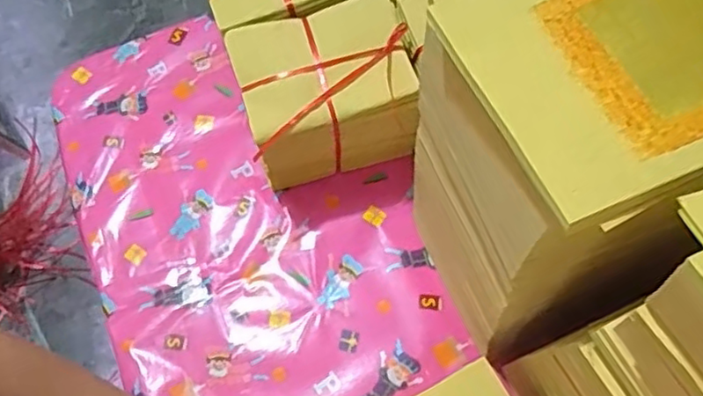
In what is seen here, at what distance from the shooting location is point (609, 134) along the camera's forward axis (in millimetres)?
336

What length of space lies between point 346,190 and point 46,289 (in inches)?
40.58

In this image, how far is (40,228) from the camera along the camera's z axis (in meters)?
1.456

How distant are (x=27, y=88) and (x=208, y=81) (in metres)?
1.162

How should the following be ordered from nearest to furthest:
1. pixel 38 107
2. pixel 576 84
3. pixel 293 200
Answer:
pixel 576 84
pixel 293 200
pixel 38 107

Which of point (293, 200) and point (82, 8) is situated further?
point (82, 8)

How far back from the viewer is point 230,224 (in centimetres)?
67.2

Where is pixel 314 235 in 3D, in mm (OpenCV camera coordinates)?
(-39, 39, 668)

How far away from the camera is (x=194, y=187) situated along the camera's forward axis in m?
0.693

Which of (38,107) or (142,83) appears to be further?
(38,107)

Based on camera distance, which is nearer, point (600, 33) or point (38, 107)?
point (600, 33)

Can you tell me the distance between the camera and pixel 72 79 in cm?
74.6

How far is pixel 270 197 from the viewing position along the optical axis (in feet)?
2.251

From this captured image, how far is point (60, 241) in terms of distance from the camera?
144.0 cm

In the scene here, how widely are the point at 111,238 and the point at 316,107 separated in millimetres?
276

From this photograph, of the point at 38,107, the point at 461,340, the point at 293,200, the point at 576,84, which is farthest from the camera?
the point at 38,107

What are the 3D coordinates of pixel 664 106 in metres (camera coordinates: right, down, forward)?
(0.162, -0.048, 0.341)

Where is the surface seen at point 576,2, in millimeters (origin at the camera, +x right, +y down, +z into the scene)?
(129, -112, 376)

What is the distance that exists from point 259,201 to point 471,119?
32.9 centimetres

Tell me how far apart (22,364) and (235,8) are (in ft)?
1.303

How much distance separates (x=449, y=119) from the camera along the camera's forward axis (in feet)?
1.444

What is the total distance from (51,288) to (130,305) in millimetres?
907

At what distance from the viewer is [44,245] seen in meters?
1.431
